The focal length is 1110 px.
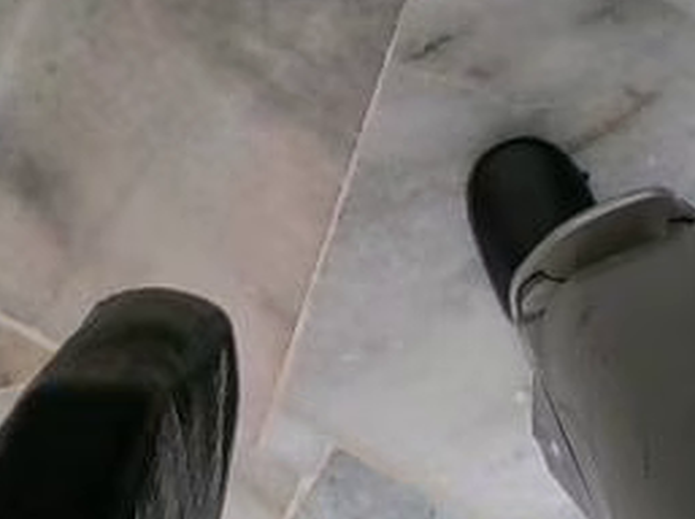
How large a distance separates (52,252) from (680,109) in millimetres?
371

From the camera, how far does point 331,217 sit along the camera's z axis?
0.631 meters

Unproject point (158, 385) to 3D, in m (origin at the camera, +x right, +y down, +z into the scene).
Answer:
(-0.013, 0.008, 0.075)

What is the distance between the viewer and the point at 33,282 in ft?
2.172

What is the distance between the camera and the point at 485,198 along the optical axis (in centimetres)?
59.7

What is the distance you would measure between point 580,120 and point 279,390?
23.4cm

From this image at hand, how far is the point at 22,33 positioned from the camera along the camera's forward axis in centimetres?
63.9

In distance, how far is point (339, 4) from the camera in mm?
614

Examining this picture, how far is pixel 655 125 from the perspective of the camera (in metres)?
0.603

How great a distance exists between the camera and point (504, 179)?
0.592m

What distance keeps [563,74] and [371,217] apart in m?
0.134

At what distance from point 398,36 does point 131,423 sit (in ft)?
1.836

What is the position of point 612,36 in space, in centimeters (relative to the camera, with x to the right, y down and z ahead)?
(14.6, -12.3, 59.9)

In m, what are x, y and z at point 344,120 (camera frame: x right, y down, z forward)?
(-0.001, -0.078, 0.622)

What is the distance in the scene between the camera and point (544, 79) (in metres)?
0.606

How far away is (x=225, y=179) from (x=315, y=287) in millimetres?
80

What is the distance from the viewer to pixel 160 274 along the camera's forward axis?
649 mm

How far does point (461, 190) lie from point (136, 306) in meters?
0.535
